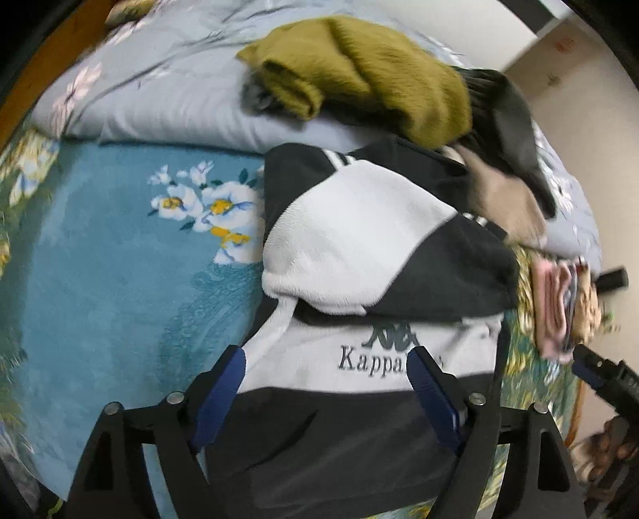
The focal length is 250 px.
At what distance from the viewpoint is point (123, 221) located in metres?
0.23

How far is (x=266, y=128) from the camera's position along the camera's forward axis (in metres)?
0.28

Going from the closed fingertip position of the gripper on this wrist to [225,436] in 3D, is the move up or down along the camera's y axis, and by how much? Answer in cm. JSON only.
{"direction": "down", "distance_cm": 13.6}

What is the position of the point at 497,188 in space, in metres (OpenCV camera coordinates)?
(0.275, -0.134, 0.291)

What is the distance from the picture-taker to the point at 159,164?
261mm

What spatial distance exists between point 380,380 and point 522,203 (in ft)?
1.23

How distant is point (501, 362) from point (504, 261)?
16.7 centimetres

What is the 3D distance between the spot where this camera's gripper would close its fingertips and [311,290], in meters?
0.08

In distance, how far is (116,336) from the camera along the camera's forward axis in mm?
204

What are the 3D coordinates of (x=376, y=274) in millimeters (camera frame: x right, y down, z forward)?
(52, 0, 226)

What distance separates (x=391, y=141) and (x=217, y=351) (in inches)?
12.53

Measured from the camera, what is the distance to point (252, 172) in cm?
29.4

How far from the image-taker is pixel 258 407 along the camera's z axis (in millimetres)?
217

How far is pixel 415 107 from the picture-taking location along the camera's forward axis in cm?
25.1

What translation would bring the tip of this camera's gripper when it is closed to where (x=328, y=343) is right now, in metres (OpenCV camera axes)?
(0.009, 0.037, 0.120)

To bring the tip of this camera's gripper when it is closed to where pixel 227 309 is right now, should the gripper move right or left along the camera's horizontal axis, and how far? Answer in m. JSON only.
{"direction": "left", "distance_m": 0.099}

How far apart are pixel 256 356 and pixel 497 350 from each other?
0.35 meters

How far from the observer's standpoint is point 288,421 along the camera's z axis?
0.22 meters

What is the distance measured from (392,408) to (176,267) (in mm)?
302

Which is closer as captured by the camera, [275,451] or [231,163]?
[275,451]

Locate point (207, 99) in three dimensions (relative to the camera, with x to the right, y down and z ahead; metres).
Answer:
(-0.163, -0.253, 0.261)

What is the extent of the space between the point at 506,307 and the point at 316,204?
0.966 ft

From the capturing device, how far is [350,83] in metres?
0.25
